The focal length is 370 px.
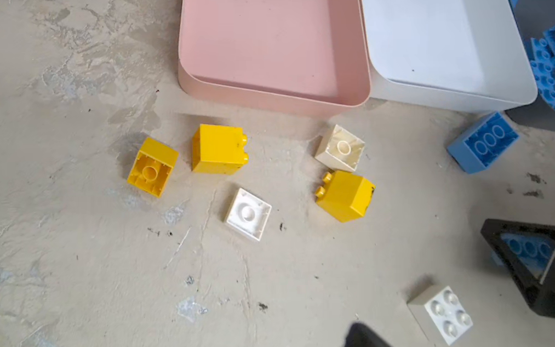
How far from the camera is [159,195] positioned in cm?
30.1

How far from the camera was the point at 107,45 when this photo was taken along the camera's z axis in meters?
0.32

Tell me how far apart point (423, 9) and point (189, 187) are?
0.37 meters

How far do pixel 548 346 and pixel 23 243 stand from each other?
46.4cm

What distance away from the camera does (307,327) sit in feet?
1.11

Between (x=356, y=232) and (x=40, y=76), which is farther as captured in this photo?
(x=356, y=232)

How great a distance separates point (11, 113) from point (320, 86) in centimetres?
30.8

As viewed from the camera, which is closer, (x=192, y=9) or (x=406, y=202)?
(x=192, y=9)

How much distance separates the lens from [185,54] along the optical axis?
13.96 inches

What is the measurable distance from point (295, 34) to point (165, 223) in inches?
9.50

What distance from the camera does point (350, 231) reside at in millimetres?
381

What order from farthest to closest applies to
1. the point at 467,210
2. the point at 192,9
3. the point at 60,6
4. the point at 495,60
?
the point at 495,60, the point at 467,210, the point at 192,9, the point at 60,6

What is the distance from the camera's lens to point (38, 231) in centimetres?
26.0

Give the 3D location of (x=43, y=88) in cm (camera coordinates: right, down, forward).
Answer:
(-21.0, -7.0, 28.6)

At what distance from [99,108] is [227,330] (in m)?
0.21

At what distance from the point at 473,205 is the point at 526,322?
0.324ft

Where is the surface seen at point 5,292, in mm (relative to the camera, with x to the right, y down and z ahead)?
(-202, 87, 241)

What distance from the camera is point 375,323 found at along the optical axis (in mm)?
366

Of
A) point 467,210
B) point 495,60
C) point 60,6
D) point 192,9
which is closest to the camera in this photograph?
point 60,6

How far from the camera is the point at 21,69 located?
281 mm

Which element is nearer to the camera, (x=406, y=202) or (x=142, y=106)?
(x=142, y=106)

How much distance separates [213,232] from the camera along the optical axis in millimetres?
324

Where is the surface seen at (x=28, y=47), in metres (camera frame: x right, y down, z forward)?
(-0.231, -0.109, 0.288)
